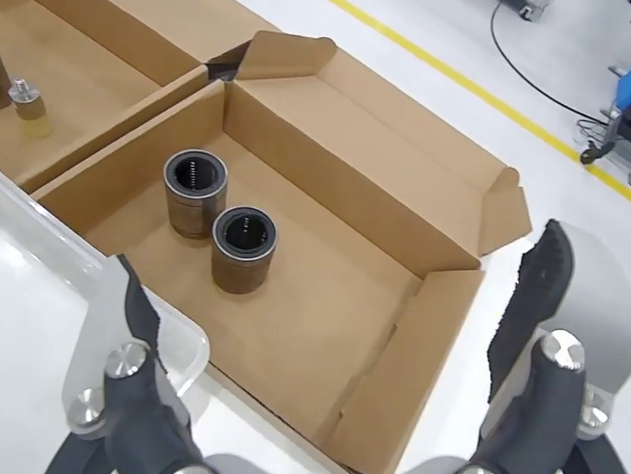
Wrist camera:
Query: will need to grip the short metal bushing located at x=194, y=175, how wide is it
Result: 4.7 centimetres
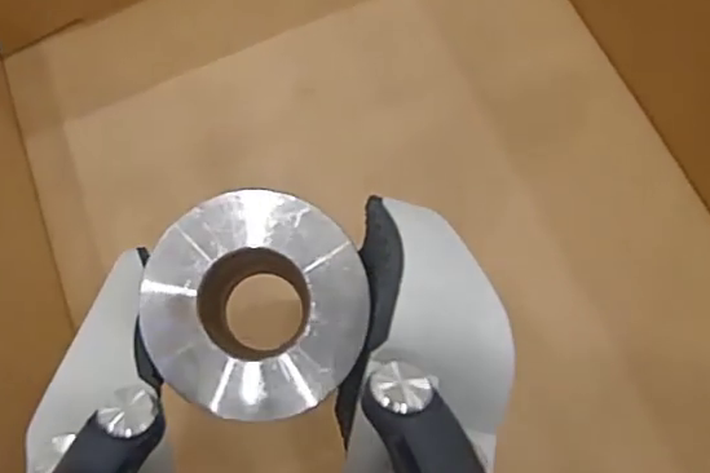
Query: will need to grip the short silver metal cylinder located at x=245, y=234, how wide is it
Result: 3.9 centimetres
